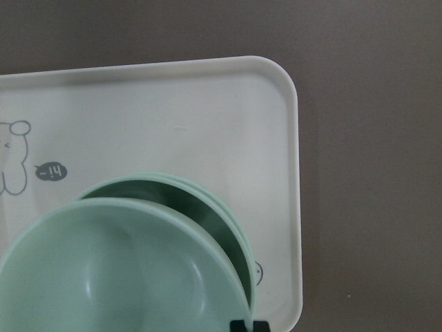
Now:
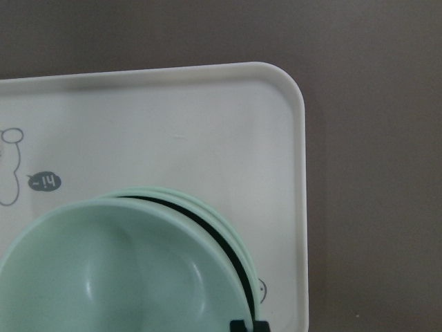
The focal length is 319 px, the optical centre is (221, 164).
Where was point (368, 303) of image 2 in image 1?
[358, 283]
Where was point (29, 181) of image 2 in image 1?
[36, 171]
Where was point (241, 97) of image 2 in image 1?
[237, 90]
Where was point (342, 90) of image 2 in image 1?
[333, 82]
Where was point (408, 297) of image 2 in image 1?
[396, 277]
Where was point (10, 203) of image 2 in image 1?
[19, 192]
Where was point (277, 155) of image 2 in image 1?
[272, 144]
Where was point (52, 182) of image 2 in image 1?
[58, 172]
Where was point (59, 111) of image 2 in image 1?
[64, 104]
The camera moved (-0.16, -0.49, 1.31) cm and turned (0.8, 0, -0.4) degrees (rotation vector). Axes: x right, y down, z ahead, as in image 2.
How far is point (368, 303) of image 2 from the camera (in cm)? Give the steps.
Match in image 1: (358, 283)
Lens distortion: small
Corrected for the turn = (358, 283) rotated by (-0.8, 0, 0.4) degrees = (358, 289)
Shift in y = 289 − 303 = -14 px
Pixels from centre = 289 − 164 = 125 px
Depth = (focal length × move down − pixels from centre × move ahead) / shift = (319 × (-0.49) − 125 × 1.31) / (-14) = (-156.31 − 163.75) / (-14) = -320.06 / (-14) = 22.9 cm
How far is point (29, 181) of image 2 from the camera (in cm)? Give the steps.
Match in image 1: (36, 171)
Lens distortion: small
Corrected for the turn = (36, 171) rotated by (-0.8, 0, 0.4) degrees = (36, 174)
Shift in x = 36 − 29 = 7 px, too small to triangulate
Depth ≈ 25.6 cm
